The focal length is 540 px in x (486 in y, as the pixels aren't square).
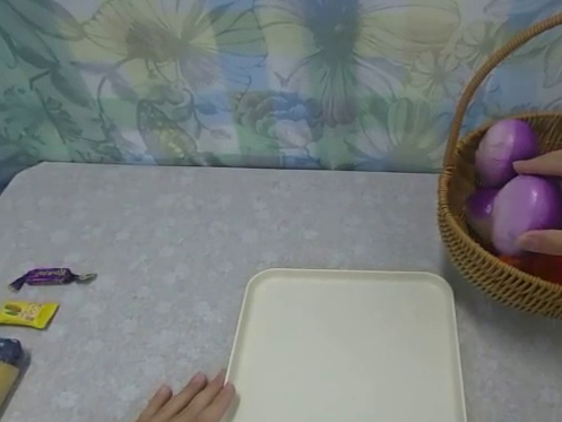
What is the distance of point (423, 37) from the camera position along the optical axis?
1.867 feet

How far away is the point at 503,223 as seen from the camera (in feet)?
1.370

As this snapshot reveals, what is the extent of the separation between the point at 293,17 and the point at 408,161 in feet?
0.798

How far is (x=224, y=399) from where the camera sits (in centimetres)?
46.7

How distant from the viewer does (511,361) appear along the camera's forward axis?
18.82 inches

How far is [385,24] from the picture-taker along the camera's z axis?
0.575m

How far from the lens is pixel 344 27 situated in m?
0.571

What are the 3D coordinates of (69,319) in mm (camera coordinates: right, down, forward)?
(-211, 124, 576)

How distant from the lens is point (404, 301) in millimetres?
537

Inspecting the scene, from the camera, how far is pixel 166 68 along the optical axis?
0.627m

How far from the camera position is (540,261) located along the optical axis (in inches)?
20.25

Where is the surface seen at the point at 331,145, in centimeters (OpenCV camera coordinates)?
(6.6, -9.1, 68.9)

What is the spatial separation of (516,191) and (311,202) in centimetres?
28.8

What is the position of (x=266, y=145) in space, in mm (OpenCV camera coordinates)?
(-16, -93, 724)

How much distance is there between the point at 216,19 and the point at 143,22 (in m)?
0.072

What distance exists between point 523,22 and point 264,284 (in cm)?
39.3
